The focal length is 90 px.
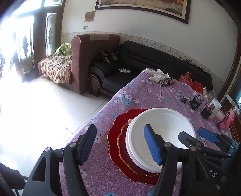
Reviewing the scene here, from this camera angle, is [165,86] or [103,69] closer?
[165,86]

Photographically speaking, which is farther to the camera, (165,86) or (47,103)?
(47,103)

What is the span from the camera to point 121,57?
1.457m

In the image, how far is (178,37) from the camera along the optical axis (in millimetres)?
1089

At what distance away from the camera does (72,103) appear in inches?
50.24

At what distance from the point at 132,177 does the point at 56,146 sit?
1041mm

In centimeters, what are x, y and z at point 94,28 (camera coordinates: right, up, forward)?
(-60.4, 169.7, 159.6)

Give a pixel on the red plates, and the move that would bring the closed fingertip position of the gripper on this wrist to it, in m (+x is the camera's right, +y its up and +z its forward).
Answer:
(116, 135), offset (-0.009, -0.043, 0.071)

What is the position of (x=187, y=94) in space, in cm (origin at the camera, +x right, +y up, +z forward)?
(44.1, 4.6, 49.7)

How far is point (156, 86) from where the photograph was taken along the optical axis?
492 mm

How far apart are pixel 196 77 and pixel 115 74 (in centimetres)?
132.4

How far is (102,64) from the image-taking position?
1.177 metres

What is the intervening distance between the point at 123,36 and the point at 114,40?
0.946 feet

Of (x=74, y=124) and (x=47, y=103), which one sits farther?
(x=47, y=103)

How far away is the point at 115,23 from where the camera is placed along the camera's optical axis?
137.8 centimetres

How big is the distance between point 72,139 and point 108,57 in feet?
4.279

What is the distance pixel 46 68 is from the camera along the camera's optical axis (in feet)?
4.584

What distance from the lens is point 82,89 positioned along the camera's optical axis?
54.55 inches
